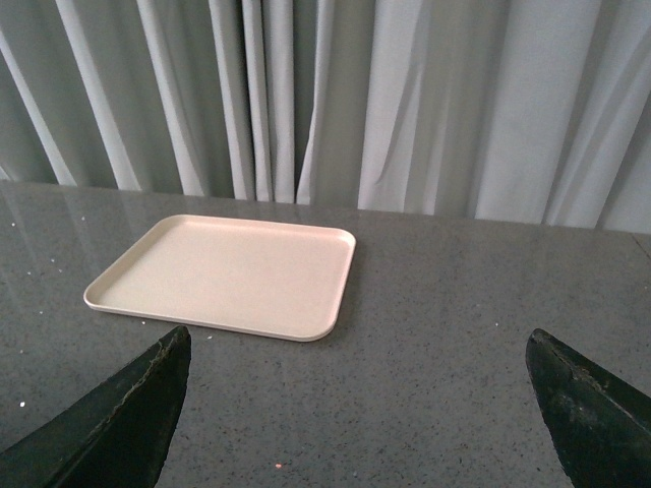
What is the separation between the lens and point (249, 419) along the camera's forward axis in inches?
13.74

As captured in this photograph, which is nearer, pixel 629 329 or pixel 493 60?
pixel 629 329

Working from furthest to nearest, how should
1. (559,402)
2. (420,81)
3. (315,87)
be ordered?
(315,87) → (420,81) → (559,402)

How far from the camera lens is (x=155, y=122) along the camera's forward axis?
2.314ft

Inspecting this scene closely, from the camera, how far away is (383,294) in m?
0.493

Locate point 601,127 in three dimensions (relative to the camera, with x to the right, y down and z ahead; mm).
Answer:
(356, -157, 517)

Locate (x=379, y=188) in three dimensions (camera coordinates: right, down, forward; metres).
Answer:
(0.086, -0.096, 0.648)

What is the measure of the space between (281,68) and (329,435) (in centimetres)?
48.3

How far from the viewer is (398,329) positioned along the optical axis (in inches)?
17.30

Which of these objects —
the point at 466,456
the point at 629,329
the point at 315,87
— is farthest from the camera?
the point at 315,87

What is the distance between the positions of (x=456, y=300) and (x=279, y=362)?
0.732ft

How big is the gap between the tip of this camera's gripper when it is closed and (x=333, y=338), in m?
0.339

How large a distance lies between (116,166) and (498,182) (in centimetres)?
66.1

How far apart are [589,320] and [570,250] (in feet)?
0.513

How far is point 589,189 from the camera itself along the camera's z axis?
57.0 centimetres

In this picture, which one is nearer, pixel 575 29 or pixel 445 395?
pixel 445 395

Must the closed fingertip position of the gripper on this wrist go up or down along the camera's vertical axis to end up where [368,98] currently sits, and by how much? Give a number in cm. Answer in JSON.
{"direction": "up", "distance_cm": 23.5}

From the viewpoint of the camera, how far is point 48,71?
68.3 cm

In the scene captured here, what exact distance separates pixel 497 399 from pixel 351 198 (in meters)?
0.414

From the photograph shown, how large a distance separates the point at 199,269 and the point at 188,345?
46.1 cm

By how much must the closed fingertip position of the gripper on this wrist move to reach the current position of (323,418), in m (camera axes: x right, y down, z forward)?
(-0.009, 0.124, 0.249)

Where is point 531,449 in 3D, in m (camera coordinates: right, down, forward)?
(0.165, 0.162, 0.322)

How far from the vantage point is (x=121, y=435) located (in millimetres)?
70

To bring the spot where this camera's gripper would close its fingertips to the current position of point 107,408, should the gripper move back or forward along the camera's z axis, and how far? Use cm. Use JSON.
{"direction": "back", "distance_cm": 3.1}

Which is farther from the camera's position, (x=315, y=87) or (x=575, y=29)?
(x=315, y=87)

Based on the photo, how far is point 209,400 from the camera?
365mm

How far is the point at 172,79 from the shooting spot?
0.619m
